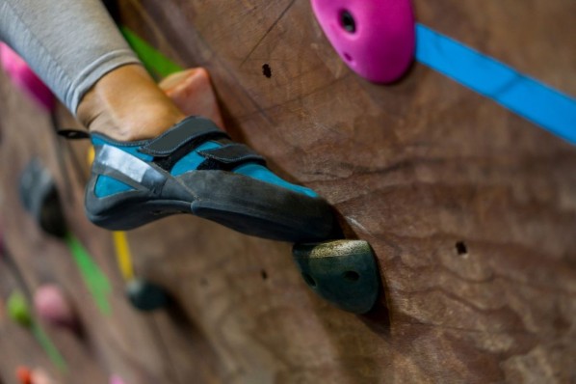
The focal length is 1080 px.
Question: So is the green climbing hold @ (145, 295) further from the camera than 280 centimeters, would you say? Write 1 for yes and 0 for no.
Answer: 0

Question: Quick one: the climbing shoe @ (199, 186) or the pink climbing hold @ (54, 307), which is farther out from the camera?
Answer: The more distant is the pink climbing hold.

Question: Determine whether the climbing hold @ (341, 272) is positioned at a distance of less than 60 centimeters from the camera. Write 1 for yes and 0 for no.
Answer: 0

Question: Could you estimate how far the gray legging cuff @ (95, 75) is from the camera?
Answer: Roughly 106.3 centimeters from the viewpoint.

